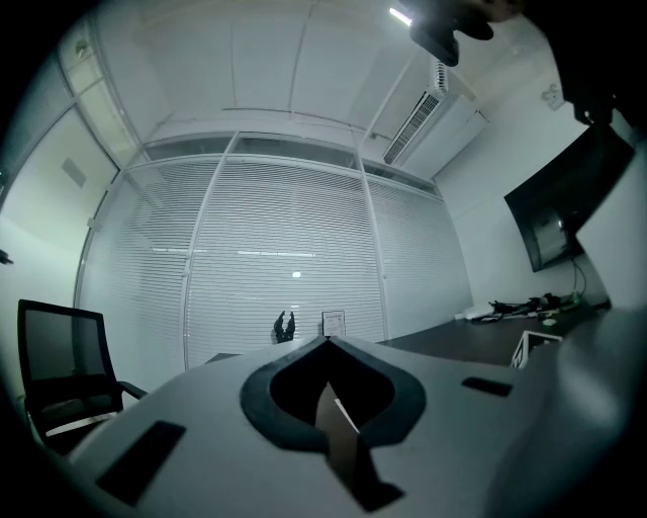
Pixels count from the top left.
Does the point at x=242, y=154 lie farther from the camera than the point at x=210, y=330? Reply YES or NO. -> YES
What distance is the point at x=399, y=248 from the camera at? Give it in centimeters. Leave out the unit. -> 122.9
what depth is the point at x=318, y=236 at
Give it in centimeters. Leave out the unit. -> 106.7
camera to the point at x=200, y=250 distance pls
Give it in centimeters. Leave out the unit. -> 80.7
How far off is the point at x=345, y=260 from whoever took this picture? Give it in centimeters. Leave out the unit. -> 106.8
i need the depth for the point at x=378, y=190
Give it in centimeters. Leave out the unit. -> 139.2
